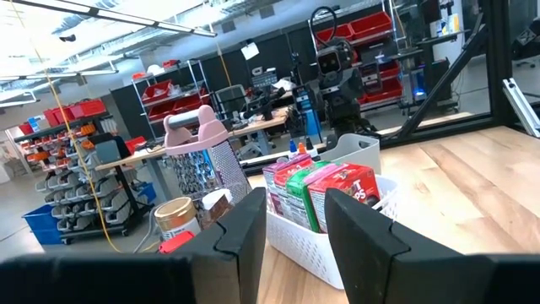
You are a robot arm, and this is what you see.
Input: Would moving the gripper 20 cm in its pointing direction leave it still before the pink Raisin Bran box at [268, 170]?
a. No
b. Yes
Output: b
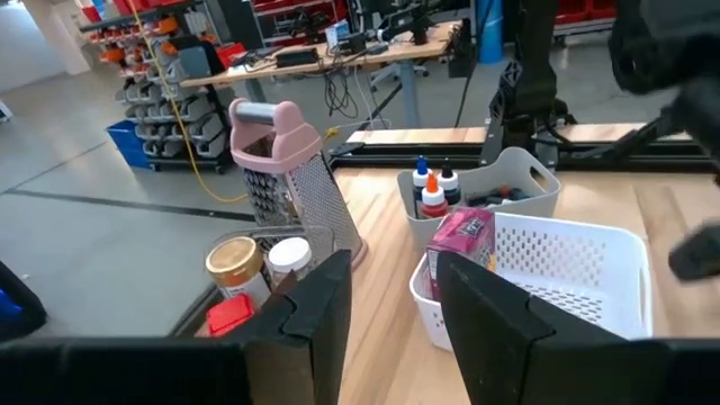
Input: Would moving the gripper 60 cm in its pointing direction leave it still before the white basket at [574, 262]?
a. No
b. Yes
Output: a
